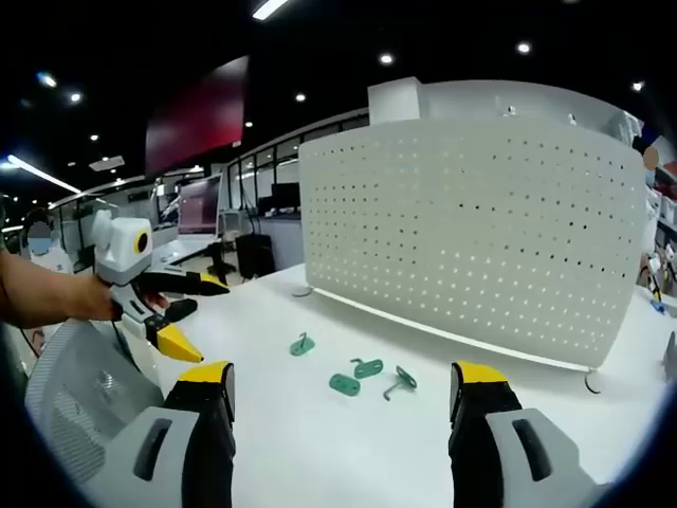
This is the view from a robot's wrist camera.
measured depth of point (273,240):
101.6 in
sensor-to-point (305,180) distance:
19.6 in
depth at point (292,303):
20.3 in
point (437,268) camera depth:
13.6 in
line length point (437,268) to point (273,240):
96.6 in
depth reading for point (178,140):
22.5 in
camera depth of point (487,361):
11.0 in
